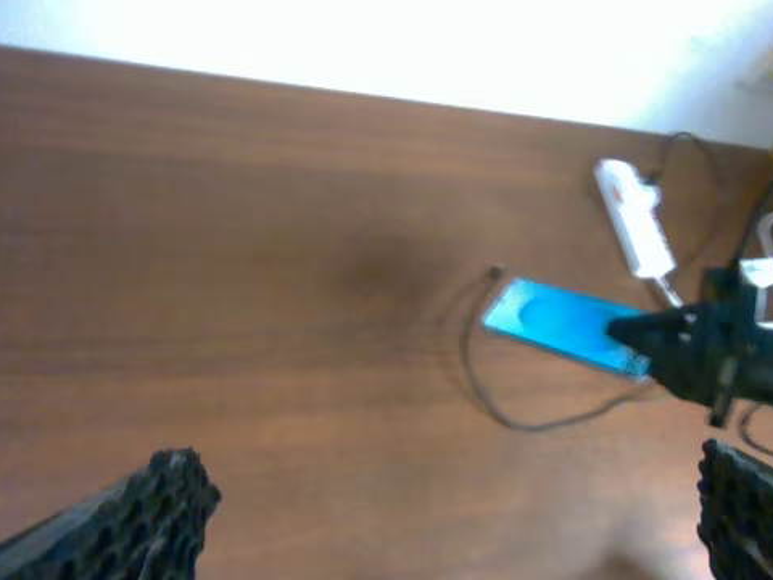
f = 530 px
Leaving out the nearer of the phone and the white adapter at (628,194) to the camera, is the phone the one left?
No
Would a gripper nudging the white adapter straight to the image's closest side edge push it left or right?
Right
